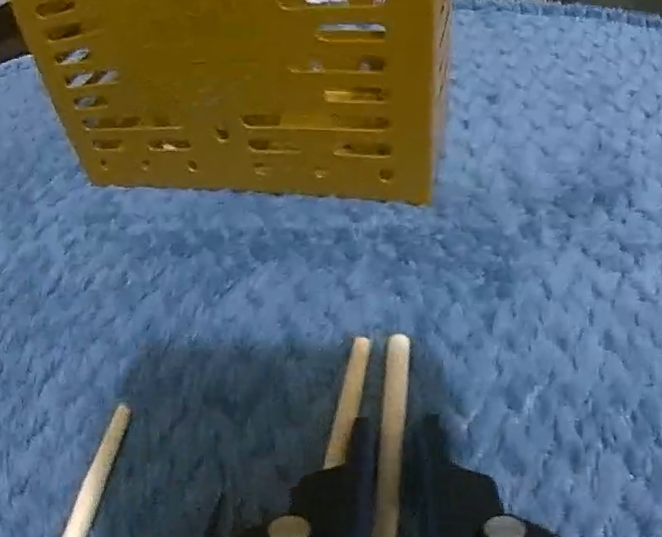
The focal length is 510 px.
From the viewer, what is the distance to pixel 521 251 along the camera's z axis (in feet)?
0.504

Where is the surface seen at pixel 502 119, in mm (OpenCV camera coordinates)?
(71, -64, 201)

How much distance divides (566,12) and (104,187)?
28.4cm

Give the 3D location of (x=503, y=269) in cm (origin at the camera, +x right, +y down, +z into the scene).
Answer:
(5.2, 0.0, 15.0)

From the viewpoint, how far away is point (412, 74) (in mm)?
137

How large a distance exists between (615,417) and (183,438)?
11.5 centimetres

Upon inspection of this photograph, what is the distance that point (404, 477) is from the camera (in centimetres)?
11.3

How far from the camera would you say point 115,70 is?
0.518ft

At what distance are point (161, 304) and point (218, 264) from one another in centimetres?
2.3

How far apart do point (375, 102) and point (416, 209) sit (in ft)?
0.136

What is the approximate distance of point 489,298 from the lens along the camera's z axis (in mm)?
144

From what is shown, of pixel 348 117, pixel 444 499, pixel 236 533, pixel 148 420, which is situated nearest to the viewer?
pixel 444 499

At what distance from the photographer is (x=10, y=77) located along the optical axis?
0.326 m

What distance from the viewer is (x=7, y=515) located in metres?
0.116

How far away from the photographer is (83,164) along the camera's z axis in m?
0.201

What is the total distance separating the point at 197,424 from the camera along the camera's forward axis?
0.426ft

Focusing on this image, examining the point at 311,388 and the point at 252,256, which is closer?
the point at 311,388

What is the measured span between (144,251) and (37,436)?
0.075m

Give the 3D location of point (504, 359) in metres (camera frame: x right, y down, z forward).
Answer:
(0.046, 0.024, 0.130)

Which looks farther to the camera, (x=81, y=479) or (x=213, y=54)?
(x=213, y=54)

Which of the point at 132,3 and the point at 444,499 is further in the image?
the point at 132,3

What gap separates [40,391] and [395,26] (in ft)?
0.501

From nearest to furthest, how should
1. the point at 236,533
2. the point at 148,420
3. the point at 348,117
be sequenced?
the point at 236,533 → the point at 148,420 → the point at 348,117
